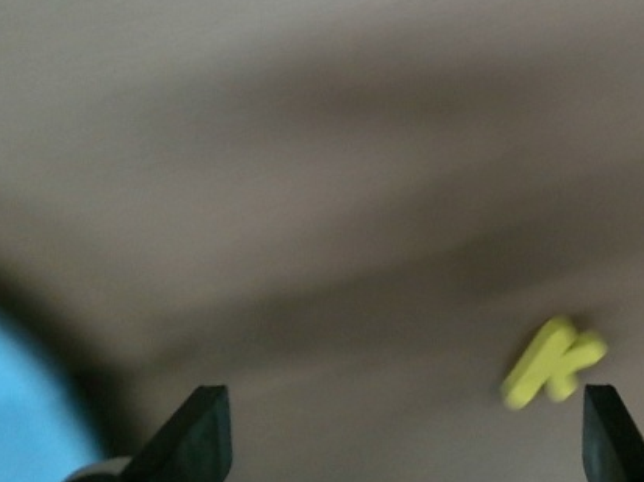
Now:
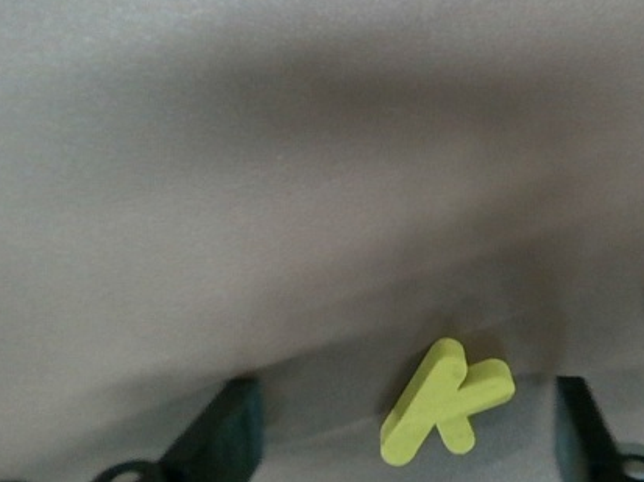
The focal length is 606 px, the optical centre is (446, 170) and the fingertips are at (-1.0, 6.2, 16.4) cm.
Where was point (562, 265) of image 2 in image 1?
[637, 268]
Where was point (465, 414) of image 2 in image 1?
[569, 370]
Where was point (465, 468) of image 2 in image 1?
[562, 410]
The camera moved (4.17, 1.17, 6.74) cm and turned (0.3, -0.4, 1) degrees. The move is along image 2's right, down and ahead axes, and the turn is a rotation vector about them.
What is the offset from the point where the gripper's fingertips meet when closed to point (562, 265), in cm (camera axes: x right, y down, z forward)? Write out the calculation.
In image 1: (637, 268)
Lens distortion: small
With the camera's turn undone = (637, 268) rotated by (-0.3, 0.4, -1) degrees = (644, 268)
Shift in x = 644 − 562 = 82 px
Pixels from centre = 644 − 446 = 198 px
Depth = (focal length × move right − pixels from centre × move ahead) ÷ shift = (606 × 4.17 − 198 × 6.74) ÷ 82 = (2527.02 − 1334.52) ÷ 82 = 1192.5 ÷ 82 = 14.5 cm
Right of the camera = (x − centre x) × depth ÷ focal length = (562 − 446) × 14.5 ÷ 606 = 2.8 cm
Down from the camera = (y − centre y) × depth ÷ focal length = (265 − 170) × 14.5 ÷ 606 = 2.3 cm
Offset = (right, down, depth) − fingertips = (2.8, 2.3, 14.5) − (-1.0, 6.2, 16.4) = (3.8, -3.9, -1.9) cm
Between the fingers? no
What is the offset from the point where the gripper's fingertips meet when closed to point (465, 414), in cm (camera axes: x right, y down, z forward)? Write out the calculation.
In image 1: (569, 370)
Lens distortion: small
With the camera's turn undone = (569, 370) rotated by (-0.3, 0.4, -1) degrees = (577, 372)
Shift in x = 577 − 465 = 112 px
Pixels from centre = 577 − 446 = 131 px
Depth = (focal length × move right − pixels from centre × move ahead) ÷ shift = (606 × 4.17 − 131 × 6.74) ÷ 112 = (2527.02 − 882.94) ÷ 112 = 1644.08 ÷ 112 = 14.7 cm
Right of the camera = (x − centre x) × depth ÷ focal length = (465 − 446) × 14.7 ÷ 606 = 0.5 cm
Down from the camera = (y − centre y) × depth ÷ focal length = (414 − 170) × 14.7 ÷ 606 = 5.9 cm
Offset = (right, down, depth) − fingertips = (0.5, 5.9, 14.7) − (-1.0, 6.2, 16.4) = (1.5, -0.3, -1.7) cm
Between the fingers? yes
